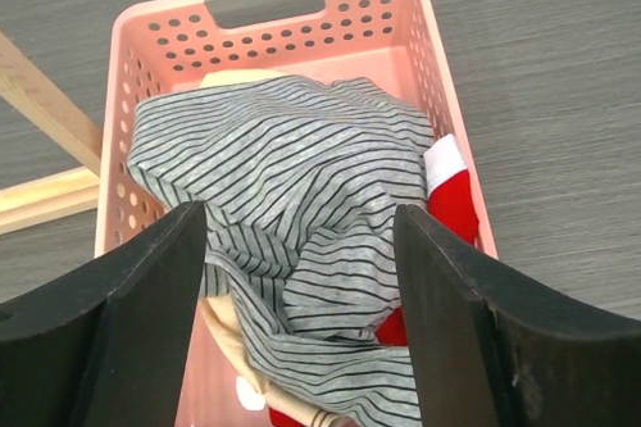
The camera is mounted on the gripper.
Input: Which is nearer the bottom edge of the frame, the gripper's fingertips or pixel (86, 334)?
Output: pixel (86, 334)
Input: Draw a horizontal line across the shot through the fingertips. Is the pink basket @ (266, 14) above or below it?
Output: above
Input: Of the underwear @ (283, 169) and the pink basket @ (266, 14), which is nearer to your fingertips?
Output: underwear
